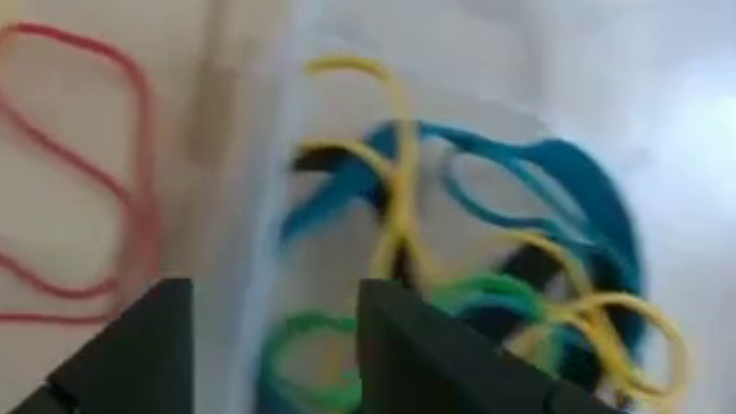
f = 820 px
**Question:** The spot at pixel (x=234, y=111) or the spot at pixel (x=403, y=365): which one is farther away from the camera?
A: the spot at pixel (x=234, y=111)
B: the spot at pixel (x=403, y=365)
**Answer:** A

**Question:** Along the viewing direction, how far away is the spot at pixel (x=646, y=196)?
A: 299 millimeters
B: 1173 millimeters
C: 592 millimeters
**Answer:** A

**Question:** Tell me the distance between the camera and the spot at pixel (x=536, y=121).
A: 407 millimeters
B: 826 millimeters
C: 580 millimeters
D: 286 millimeters
**Answer:** D

**Question:** Say the depth of the spot at pixel (x=275, y=232).
A: 214 millimeters
B: 153 millimeters
C: 109 millimeters
**Answer:** A

